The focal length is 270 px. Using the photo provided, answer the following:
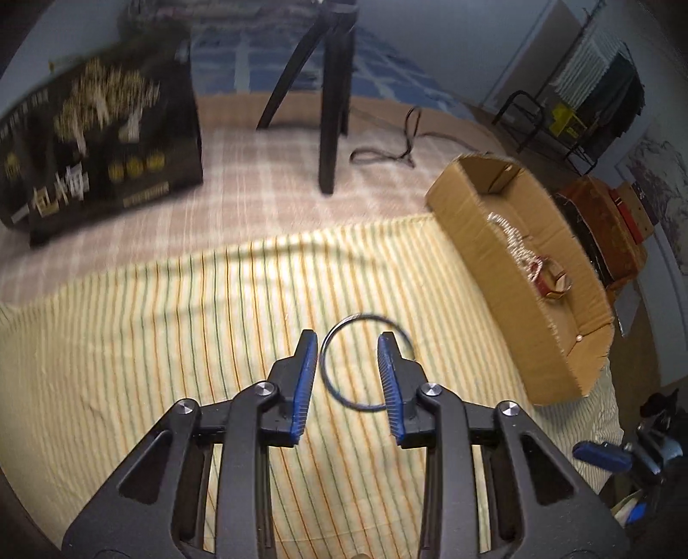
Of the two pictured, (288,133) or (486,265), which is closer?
(486,265)

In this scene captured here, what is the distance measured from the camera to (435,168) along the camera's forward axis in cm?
31.4

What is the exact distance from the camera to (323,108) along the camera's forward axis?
199 mm

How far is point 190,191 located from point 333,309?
0.549 ft

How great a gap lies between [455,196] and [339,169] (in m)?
0.122

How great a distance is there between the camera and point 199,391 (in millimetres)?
137

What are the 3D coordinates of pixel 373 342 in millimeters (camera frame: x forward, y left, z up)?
(185, -21, -50)

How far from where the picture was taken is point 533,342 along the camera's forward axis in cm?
17.7

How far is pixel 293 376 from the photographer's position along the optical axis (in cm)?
8.5

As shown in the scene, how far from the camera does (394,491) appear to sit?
0.442 ft

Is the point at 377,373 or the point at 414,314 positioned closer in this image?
the point at 377,373

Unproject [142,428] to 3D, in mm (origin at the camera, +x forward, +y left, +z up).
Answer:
(110, 131, -102)

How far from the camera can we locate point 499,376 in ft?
0.642

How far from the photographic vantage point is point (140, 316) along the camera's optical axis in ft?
0.470

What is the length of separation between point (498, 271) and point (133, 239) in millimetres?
310

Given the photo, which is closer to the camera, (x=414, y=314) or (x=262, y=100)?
(x=414, y=314)

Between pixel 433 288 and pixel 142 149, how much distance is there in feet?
0.884

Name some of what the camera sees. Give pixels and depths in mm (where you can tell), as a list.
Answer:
- box (516, 275): 180 mm
- dark cord (408, 152)
- black printed bag (99, 141)
- yellow striped cloth (172, 336): 147 mm
- thin dark bangle (344, 395)
